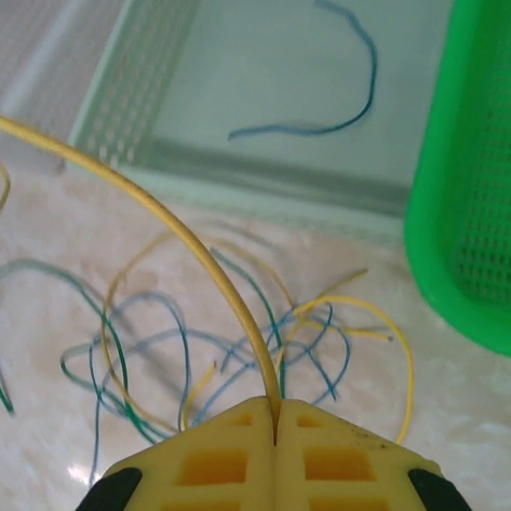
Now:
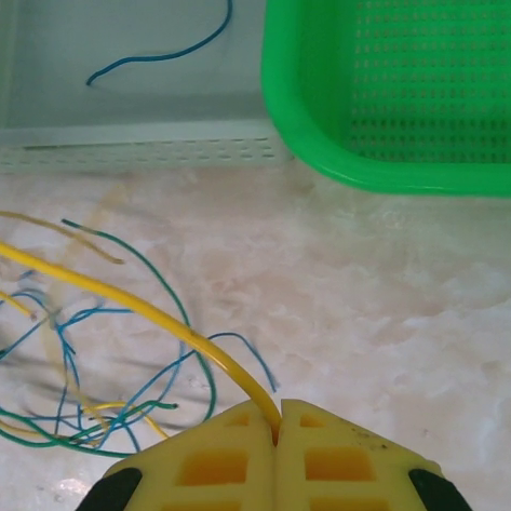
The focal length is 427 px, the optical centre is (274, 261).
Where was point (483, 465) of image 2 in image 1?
out of view
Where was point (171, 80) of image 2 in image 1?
[305, 150]
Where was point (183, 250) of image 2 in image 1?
[284, 305]
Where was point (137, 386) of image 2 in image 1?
hidden
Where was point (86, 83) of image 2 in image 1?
[228, 137]
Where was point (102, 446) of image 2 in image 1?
hidden
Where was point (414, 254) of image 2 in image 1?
[503, 362]
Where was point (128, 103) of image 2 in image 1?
[262, 161]
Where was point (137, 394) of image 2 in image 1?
hidden
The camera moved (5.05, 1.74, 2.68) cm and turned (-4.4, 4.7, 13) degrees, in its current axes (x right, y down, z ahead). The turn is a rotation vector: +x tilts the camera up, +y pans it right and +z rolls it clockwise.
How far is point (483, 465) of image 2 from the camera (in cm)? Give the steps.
Match in image 1: out of view, so can't triangulate
Depth: about 25.8 cm
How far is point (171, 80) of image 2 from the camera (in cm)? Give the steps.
Match in image 1: (305, 150)
Lens distortion: small
Corrected for the turn = (305, 150) rotated by (4.4, -4.7, -13) degrees = (240, 114)
Shift in x = 240 - 171 = 69 px
Pixels from centre = 240 - 274 = -34 px
Depth = (focal length * move right - pixels from centre * move ahead) / shift = (427 * 5.05 - (-34) * 2.68) / 69 = (2156.35 - (-91.12)) / 69 = 2247.47 / 69 = 32.6 cm
